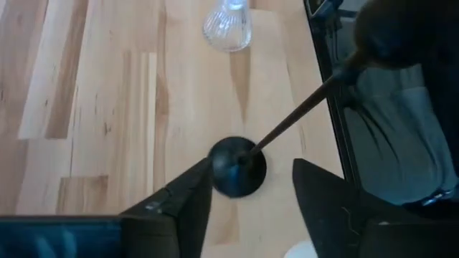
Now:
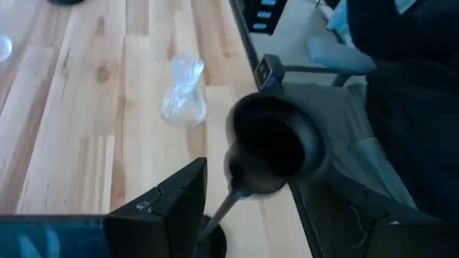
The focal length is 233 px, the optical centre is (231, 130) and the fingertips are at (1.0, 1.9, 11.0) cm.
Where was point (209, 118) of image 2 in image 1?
[253, 45]
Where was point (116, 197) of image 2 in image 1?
[160, 113]
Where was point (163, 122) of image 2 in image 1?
[206, 43]
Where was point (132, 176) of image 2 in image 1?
[175, 96]
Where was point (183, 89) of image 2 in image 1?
[232, 3]
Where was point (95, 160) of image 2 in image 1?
[138, 75]
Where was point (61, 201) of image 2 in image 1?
[109, 111]
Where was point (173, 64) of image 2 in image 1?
out of view
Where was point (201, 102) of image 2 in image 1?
[247, 26]
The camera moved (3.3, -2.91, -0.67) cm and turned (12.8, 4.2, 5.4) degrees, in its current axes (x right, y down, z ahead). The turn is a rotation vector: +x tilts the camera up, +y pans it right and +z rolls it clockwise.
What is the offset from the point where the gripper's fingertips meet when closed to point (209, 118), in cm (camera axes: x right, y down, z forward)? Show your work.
In image 1: (253, 45)
Lens distortion: small
Without the rotation = (253, 45) rotated by (-12.8, -4.2, -5.4) degrees = (230, 100)
Parallax in x = 230 - 209 = 21 px
Pixels from centre = 230 - 231 = -1 px
Depth = (focal length · move right - pixels from centre · move ahead) / parallax = (233 · 3.3 - (-1) · (-0.67)) / 21 = (768.9 - 0.67) / 21 = 768.23 / 21 = 36.6 cm
Right of the camera = (x - centre x) · depth / focal length = (209 - 231) · 36.6 / 233 = -3.5 cm
Down from the camera = (y - centre y) · depth / focal length = (118 - 130) · 36.6 / 233 = -1.9 cm
From the fingertips = (right, down, depth) - fingertips = (-3.5, -1.9, 36.6) - (1.0, 1.9, 11.0) = (-4.5, -3.8, 25.6) cm
Is that point where the fingertips would close? no
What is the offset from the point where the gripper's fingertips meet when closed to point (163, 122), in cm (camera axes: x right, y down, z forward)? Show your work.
In image 1: (206, 43)
Lens distortion: small
Without the rotation = (206, 43) rotated by (-12.8, -4.2, -5.4) degrees = (185, 101)
Parallax in x = 185 - 163 = 22 px
Pixels from centre = 185 - 231 = -46 px
Depth = (focal length · move right - pixels from centre · move ahead) / parallax = (233 · 3.3 - (-46) · (-0.67)) / 22 = (768.9 - 30.82) / 22 = 738.08 / 22 = 33.5 cm
Right of the camera = (x - centre x) · depth / focal length = (163 - 231) · 33.5 / 233 = -9.8 cm
Down from the camera = (y - centre y) · depth / focal length = (122 - 130) · 33.5 / 233 = -1.2 cm
From the fingertips = (right, down, depth) - fingertips = (-9.8, -1.2, 33.5) - (1.0, 1.9, 11.0) = (-10.8, -3.1, 22.5) cm
Is that point where the fingertips would close? no
